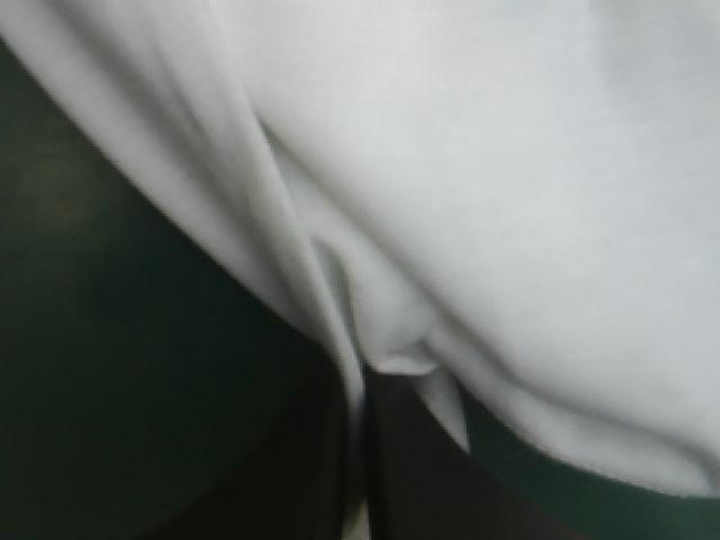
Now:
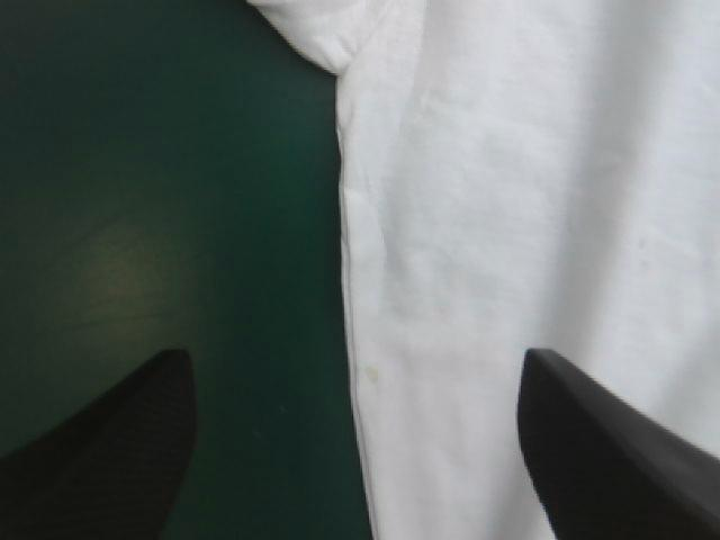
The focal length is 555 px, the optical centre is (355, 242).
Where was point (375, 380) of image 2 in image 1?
out of view
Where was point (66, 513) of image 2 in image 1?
on the gripper
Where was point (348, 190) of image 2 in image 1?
out of view
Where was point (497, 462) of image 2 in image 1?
out of view
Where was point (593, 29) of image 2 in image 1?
out of view
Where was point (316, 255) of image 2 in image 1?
out of view
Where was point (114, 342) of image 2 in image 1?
out of view
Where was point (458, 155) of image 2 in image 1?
out of view
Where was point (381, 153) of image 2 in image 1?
out of view
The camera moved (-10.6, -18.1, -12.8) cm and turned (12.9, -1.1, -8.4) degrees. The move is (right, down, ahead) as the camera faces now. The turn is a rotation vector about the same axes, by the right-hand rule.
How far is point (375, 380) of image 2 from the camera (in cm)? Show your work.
In image 1: out of view, so can't triangulate
Depth ≈ 19.7 cm
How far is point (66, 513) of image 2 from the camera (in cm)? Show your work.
In image 1: it moves with the camera, so can't triangulate
Depth ≈ 7.0 cm
